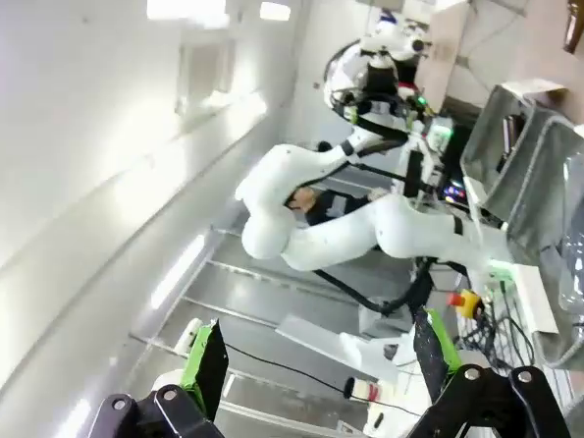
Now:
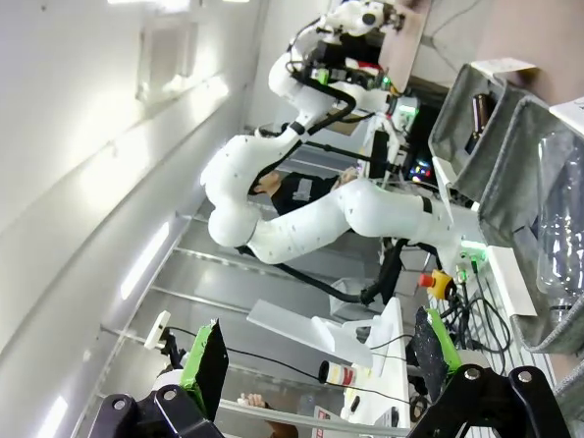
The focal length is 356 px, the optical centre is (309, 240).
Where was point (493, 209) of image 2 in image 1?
[520, 228]
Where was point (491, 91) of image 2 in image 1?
[522, 112]
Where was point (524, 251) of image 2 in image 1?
[549, 271]
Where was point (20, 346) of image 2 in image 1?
[47, 346]
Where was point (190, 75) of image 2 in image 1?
[229, 91]
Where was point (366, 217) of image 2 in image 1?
[397, 233]
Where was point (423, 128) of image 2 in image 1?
[457, 148]
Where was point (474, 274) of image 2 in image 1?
[502, 294]
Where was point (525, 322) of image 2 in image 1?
[546, 339]
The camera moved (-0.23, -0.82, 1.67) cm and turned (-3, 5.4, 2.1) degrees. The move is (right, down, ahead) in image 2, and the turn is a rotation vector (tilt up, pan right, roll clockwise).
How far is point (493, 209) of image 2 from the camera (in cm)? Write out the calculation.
Match in image 1: (520, 228)
Lens distortion: too large to triangulate
Depth by eye ~ 48.4 cm
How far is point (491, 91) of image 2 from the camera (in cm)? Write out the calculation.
Match in image 1: (522, 112)
Lens distortion: too large to triangulate
Depth by eye ~ 62.3 cm
